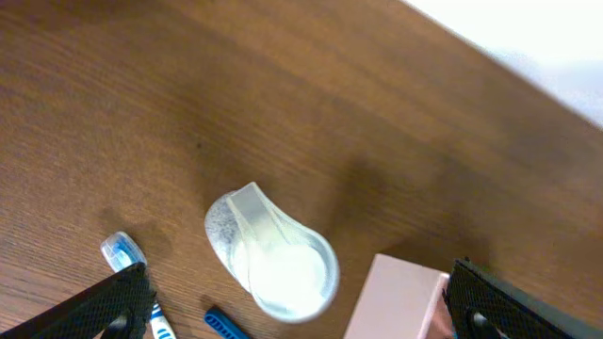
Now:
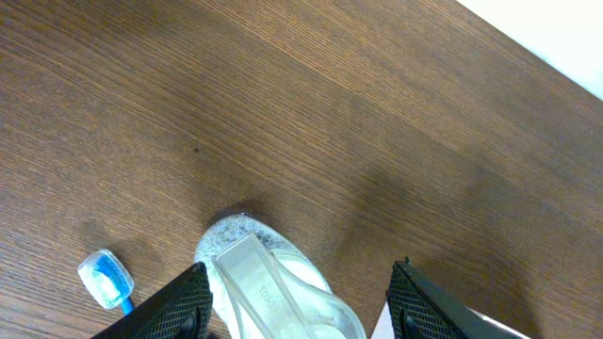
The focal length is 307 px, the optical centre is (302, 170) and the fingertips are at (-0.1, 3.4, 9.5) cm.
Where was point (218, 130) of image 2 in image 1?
[216, 128]
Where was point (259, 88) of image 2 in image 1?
[251, 91]
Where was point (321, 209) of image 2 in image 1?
[308, 195]
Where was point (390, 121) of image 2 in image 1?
[366, 117]
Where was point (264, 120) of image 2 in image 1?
[256, 118]
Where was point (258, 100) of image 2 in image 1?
[251, 101]
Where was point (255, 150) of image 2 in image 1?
[250, 144]
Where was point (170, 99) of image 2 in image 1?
[174, 102]
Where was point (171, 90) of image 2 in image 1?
[174, 94]
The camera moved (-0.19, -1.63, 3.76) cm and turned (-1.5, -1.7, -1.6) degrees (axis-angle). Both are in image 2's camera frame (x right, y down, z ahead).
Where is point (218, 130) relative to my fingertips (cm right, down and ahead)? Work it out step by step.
Same point in image 1: (216, 128)
Lens distortion: small
Corrected for the turn = (216, 128) rotated by (1.5, 1.7, 1.6) degrees = (227, 118)
Parallax in y = 118 - 130 = -12 px
Pixels from centre = 118 - 170 = -52 px
Depth = (focal length · move down - pixels from centre · move ahead) / parallax = (307 · (-1.63) - (-52) · 3.76) / (-12) = (-500.41 - (-195.52)) / (-12) = -304.89 / (-12) = 25.4 cm
Right of the camera = (x - centre x) · depth / focal length = (218 - 302) · 25.4 / 307 = -6.9 cm
Down from the camera = (y - centre y) · depth / focal length = (130 - 170) · 25.4 / 307 = -3.3 cm
Offset = (right, down, depth) - fingertips = (-6.9, -3.3, 25.4) - (-0.1, 3.4, 9.5) = (-6.8, -6.7, 15.9) cm
If I closed now, would that point be between the fingertips? no
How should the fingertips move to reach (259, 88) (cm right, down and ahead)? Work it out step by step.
Same point in image 1: (251, 91)
Lens distortion: small
Corrected for the turn = (251, 91) rotated by (1.5, 1.7, 1.6) degrees = (262, 81)
Parallax in y = 81 - 88 = -7 px, too small to triangulate
Depth ≈ 25.6 cm
Right of the camera = (x - centre x) · depth / focal length = (259 - 302) · 25.6 / 307 = -3.6 cm
Down from the camera = (y - centre y) · depth / focal length = (88 - 170) · 25.6 / 307 = -6.8 cm
Offset = (right, down, depth) - fingertips = (-3.6, -6.8, 25.6) - (-0.1, 3.4, 9.5) = (-3.5, -10.2, 16.1) cm
If I closed now, would that point be between the fingertips? no
